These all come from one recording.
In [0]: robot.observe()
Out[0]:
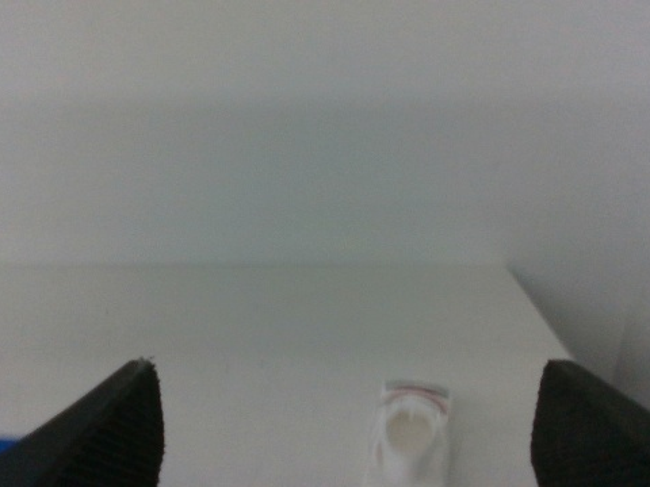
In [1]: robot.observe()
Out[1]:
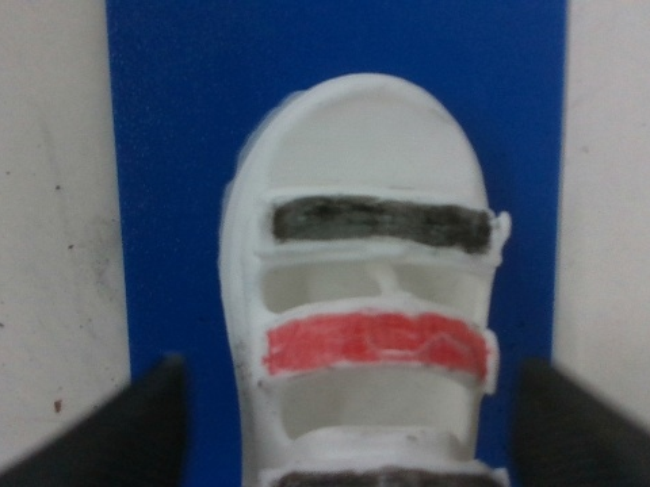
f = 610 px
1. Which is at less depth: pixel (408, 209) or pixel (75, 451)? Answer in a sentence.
The closer one is pixel (75, 451).
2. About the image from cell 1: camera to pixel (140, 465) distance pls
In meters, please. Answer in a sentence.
I'd say 0.09 m.
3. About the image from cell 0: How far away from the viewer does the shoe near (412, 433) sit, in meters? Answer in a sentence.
The camera is 0.36 m from the shoe near (412, 433).
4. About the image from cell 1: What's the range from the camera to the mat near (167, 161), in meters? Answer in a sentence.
Its depth is about 0.13 m.
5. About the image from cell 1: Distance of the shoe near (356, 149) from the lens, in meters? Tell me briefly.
Roughly 0.12 m.
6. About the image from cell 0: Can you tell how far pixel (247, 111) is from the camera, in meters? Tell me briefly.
Roughly 0.60 m from the viewpoint.
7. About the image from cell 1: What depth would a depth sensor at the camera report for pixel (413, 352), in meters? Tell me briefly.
0.11 m, roughly.
